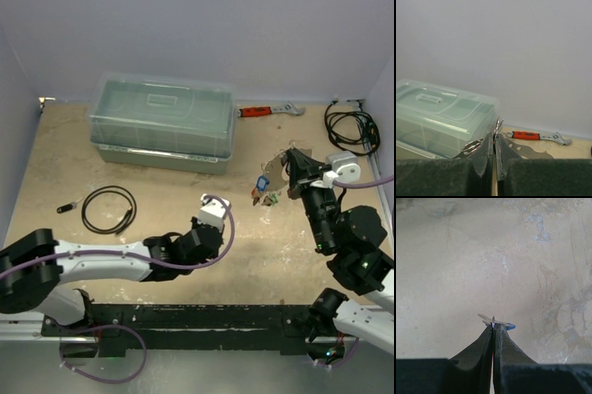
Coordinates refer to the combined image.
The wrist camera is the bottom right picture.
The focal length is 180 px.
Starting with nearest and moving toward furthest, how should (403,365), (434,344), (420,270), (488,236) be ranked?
(403,365) < (434,344) < (420,270) < (488,236)

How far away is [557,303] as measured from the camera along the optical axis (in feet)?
0.867

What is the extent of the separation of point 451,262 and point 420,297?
66 millimetres

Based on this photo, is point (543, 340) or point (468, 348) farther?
point (543, 340)

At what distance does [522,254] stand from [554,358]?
6.51 inches

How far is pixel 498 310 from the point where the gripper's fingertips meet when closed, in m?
0.108

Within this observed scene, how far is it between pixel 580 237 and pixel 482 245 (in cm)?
17.0

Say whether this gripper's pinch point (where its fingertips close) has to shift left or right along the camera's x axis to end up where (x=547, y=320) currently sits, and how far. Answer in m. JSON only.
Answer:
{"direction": "right", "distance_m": 0.078}

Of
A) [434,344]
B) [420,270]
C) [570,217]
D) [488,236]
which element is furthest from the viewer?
[570,217]

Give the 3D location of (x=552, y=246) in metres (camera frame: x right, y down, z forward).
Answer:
(0.097, -0.083, 0.286)

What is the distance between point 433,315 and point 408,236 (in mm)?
127

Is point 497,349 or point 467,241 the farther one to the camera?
point 467,241

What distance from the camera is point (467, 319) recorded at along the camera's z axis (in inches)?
9.85

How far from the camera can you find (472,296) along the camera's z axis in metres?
0.258

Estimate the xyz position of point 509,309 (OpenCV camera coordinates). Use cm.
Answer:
(2.3, 2.0, 25.7)

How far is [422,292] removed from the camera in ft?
0.835

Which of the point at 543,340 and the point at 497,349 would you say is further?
the point at 543,340

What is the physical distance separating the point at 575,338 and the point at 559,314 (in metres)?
0.042

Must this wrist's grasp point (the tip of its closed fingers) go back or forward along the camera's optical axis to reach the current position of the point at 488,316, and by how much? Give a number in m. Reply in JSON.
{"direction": "forward", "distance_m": 0.105}

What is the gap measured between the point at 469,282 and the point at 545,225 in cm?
16.3

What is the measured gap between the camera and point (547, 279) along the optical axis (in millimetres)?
272

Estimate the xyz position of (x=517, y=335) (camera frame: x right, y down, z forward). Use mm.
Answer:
(35, 56, 250)

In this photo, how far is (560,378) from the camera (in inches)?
1.27

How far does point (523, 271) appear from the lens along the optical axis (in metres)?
0.272

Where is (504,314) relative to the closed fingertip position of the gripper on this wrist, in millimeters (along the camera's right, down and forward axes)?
(13, 1, 107)

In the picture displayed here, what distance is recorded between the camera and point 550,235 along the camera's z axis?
291 mm

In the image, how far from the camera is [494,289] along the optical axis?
263mm
